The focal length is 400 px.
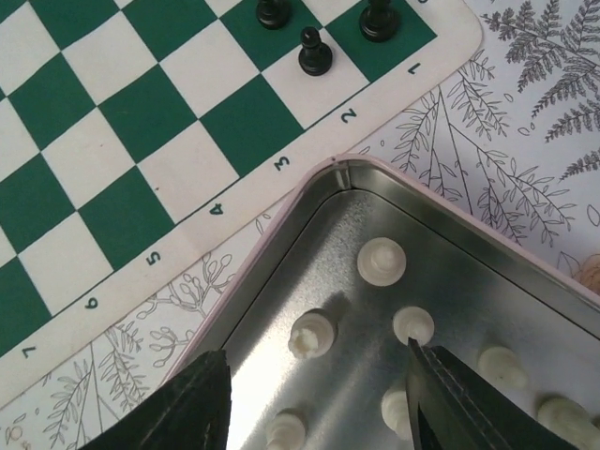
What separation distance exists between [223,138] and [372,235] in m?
0.08

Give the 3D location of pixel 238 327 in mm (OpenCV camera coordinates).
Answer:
(-27, 45, 178)

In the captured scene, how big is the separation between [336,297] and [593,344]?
106 mm

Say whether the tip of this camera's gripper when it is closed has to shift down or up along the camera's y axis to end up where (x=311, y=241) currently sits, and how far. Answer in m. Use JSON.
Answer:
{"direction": "up", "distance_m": 0.028}

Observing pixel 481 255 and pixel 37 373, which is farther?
pixel 37 373

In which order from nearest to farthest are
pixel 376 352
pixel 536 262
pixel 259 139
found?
pixel 536 262
pixel 376 352
pixel 259 139

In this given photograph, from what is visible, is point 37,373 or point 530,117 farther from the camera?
point 37,373

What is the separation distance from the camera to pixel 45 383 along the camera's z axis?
19.2 cm

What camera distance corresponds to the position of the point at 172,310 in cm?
18.7

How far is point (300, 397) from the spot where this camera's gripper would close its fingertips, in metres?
0.08

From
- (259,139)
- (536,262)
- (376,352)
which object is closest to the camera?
(536,262)

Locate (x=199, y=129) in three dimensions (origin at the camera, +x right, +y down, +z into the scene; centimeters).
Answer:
(-4.8, -4.5, 19.4)

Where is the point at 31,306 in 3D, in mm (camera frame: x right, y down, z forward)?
(-129, 39, 197)

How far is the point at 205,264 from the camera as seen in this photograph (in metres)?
0.19

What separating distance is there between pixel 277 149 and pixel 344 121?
0.03 meters

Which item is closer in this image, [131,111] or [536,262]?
[536,262]

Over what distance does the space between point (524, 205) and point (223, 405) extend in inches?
5.79

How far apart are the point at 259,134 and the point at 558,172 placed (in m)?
0.13

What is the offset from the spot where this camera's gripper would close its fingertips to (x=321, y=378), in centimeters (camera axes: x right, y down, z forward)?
(0.3, 3.0, 7.5)

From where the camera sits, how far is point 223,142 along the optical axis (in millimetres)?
192

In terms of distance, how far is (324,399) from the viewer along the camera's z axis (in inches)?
6.61

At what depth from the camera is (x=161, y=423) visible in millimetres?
62

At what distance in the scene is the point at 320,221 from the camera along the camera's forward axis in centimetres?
17.7

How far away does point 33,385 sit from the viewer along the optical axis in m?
0.19

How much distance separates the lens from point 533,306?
0.16 metres

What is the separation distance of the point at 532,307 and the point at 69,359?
0.681 ft

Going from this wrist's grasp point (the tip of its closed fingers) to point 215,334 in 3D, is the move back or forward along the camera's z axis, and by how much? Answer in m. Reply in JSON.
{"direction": "forward", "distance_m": 0.071}
